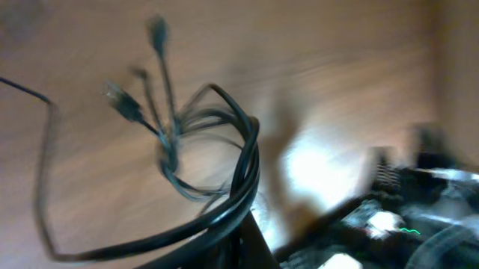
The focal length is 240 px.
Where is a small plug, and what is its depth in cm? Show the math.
Position in the image: (122, 101)
Edges: (108, 89), (142, 120)
Span in pixels = √((142 − 108)² + (120 − 89)²) = 46 px
Actual span ≈ 5.8 cm
Depth = focal length × actual span ÷ span in pixels = 240 × 5.8 ÷ 46 = 30.3 cm
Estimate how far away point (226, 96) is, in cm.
40.3
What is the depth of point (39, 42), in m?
0.278
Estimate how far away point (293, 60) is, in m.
0.469
